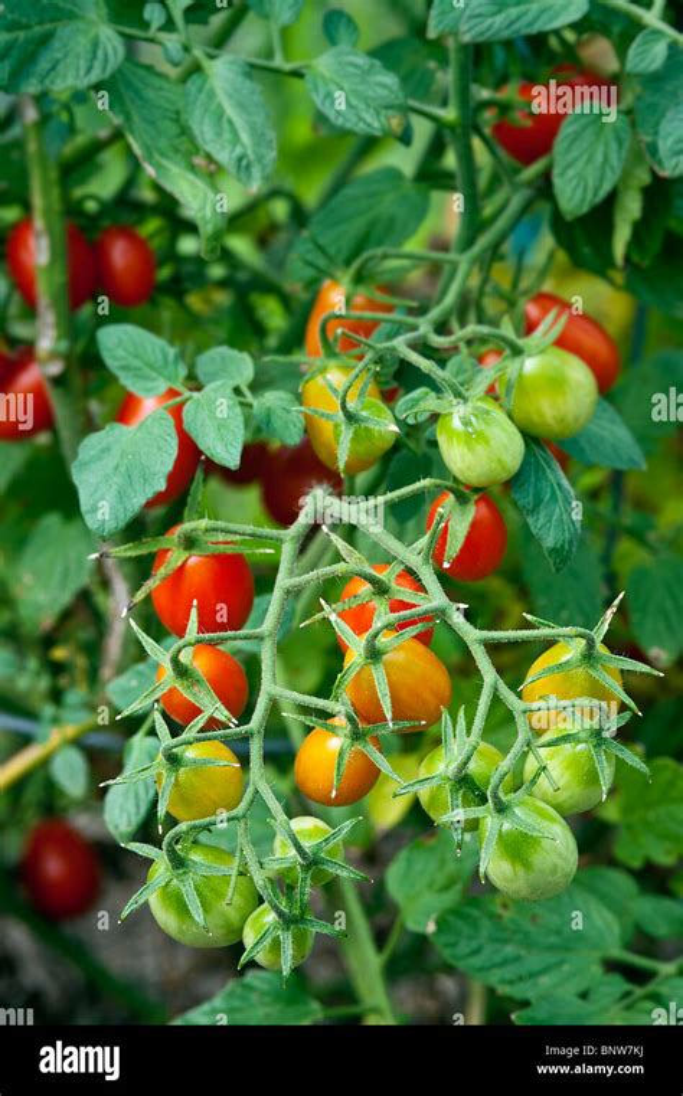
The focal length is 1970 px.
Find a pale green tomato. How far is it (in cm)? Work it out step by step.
Pixel: (532, 854)
Edge pixels: (523, 900), (542, 802)
Apparent size = √((542 − 523)² + (900 − 802)²) = 100 px
Real size ≈ 2.6 cm
Distance from the camera = focal length × real size / apparent size = 1970 × 2.6 / 100 = 51.2 cm
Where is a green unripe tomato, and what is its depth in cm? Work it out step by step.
Pixel: (209, 900)
Edge pixels: (152, 912), (257, 895)
Apparent size = √((257 − 152)² + (912 − 895)²) = 106 px
Real size ≈ 2.9 cm
Distance from the camera = focal length × real size / apparent size = 1970 × 2.9 / 106 = 53.9 cm
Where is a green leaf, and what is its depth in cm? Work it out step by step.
Pixel: (164, 141)
Edge pixels: (123, 65), (216, 241)
Apparent size = √((216 − 123)² + (241 − 65)²) = 199 px
Real size ≈ 6.5 cm
Distance from the camera = focal length × real size / apparent size = 1970 × 6.5 / 199 = 64.3 cm
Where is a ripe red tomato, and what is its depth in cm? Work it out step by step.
Pixel: (183, 442)
Edge pixels: (147, 396), (182, 493)
Apparent size = √((182 − 147)² + (493 − 396)²) = 103 px
Real size ≈ 3.4 cm
Distance from the camera = focal length × real size / apparent size = 1970 × 3.4 / 103 = 65.0 cm
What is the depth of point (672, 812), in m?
0.772
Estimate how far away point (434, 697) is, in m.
0.547
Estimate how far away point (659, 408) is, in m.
0.810
